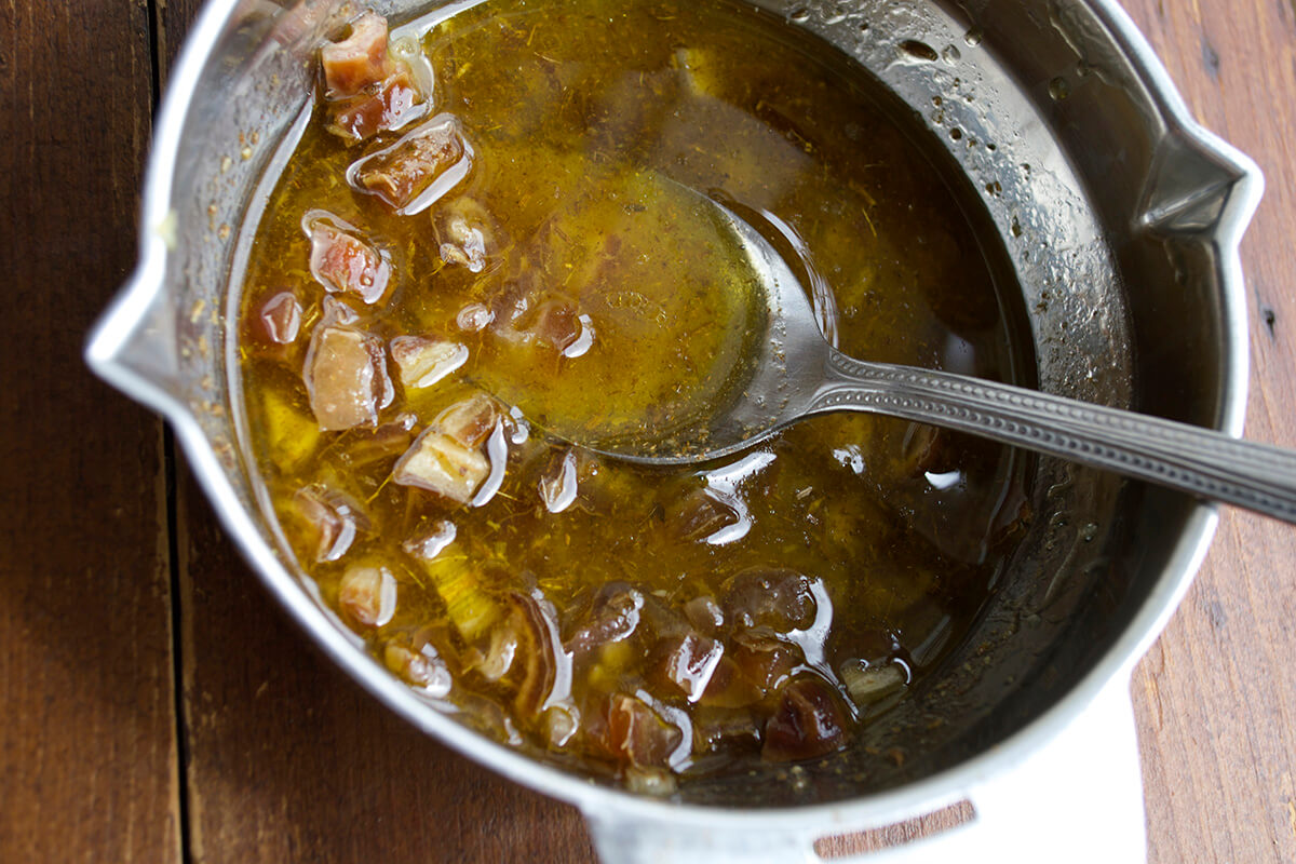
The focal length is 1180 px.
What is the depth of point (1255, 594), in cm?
19.1
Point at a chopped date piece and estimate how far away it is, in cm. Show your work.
Pixel: (416, 166)
Edges: (358, 190), (467, 142)
Span in the image = √((467 − 358)² + (190 − 142)²) = 119 px
Physical span ≈ 1.7 cm
Distance = focal length × physical span ÷ span in the image = 1180 × 1.7 ÷ 119 = 16.9 cm
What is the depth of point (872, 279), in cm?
18.0
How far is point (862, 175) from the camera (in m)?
0.184
